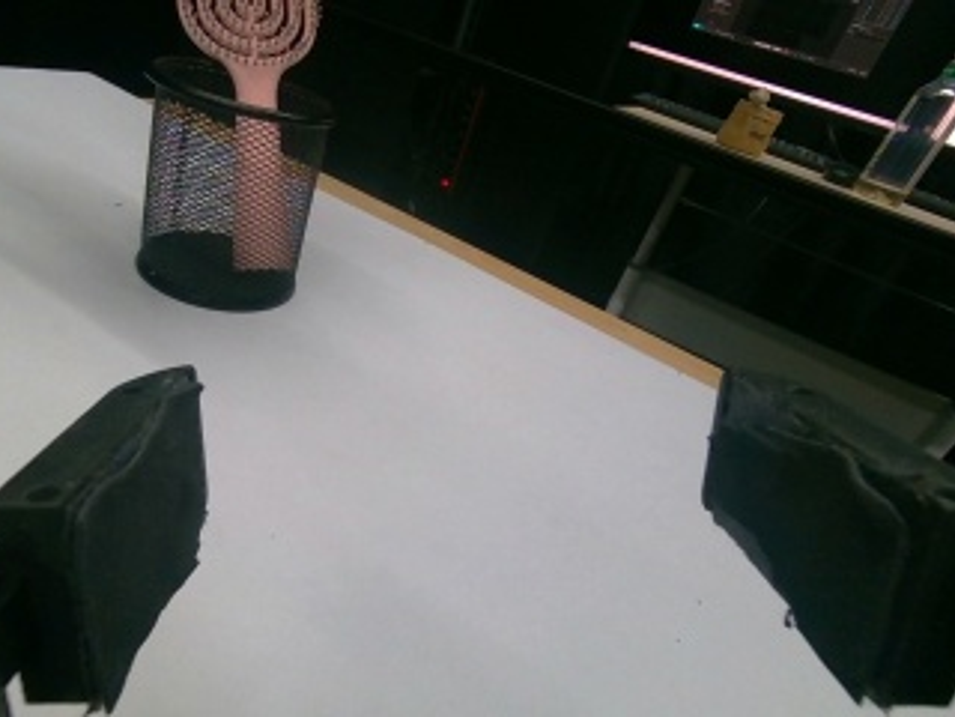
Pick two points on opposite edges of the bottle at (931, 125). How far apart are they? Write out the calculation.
Physical size ≈ 7.8 cm
Opposite edges: (907, 109), (949, 138)
Size in the image = √((949 - 907)² + (138 - 109)²) = 51 px
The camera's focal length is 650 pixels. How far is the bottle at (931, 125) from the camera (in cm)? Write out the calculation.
Depth = focal length × physical size / size in the image = 650 × 7.8 / 51 = 99.4 cm
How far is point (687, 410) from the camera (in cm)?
36.8
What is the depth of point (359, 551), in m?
0.213
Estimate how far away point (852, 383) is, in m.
1.520
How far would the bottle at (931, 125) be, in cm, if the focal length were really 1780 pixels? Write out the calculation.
Depth = focal length × physical size / size in the image = 1780 × 7.8 / 51 = 272.2 cm
